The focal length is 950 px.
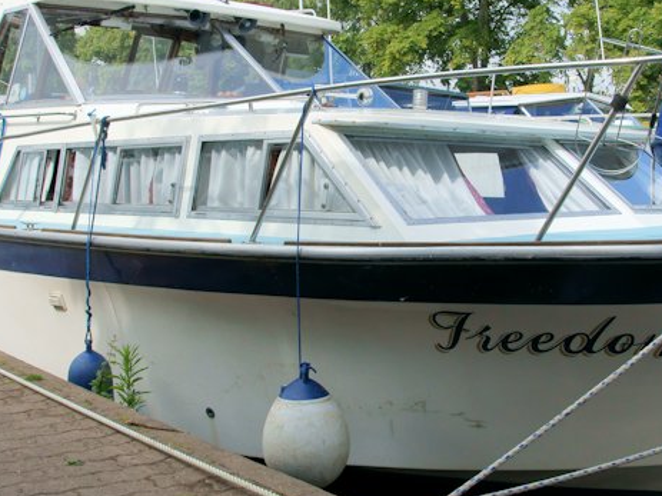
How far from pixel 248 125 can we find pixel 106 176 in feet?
4.70

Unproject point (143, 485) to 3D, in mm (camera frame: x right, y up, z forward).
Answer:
(-796, -1014, 4142)

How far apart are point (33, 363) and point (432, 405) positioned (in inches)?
149

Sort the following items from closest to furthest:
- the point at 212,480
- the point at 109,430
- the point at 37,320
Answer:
the point at 212,480 → the point at 109,430 → the point at 37,320

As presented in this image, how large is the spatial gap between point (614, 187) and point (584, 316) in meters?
1.80

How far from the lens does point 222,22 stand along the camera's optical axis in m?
7.60

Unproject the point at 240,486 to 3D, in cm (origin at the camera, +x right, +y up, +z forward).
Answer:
(-38, -101, 405)

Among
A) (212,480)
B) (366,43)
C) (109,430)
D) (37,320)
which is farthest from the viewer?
(366,43)

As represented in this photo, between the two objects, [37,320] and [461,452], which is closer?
[461,452]

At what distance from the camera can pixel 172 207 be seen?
5917 mm

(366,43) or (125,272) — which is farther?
(366,43)

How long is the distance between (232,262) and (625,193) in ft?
8.40

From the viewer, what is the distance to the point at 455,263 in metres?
4.31

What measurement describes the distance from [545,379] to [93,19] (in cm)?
474

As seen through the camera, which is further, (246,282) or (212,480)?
(246,282)

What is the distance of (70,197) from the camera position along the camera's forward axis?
22.4 feet

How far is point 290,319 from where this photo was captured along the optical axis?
16.6 ft

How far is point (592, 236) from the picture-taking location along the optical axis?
5.10 m

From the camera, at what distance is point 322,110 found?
5215mm

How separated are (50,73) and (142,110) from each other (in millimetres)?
1283

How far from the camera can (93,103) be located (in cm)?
700

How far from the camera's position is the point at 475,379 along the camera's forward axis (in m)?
4.71

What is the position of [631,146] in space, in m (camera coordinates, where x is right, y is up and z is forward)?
(2.08, 0.70, 6.40)
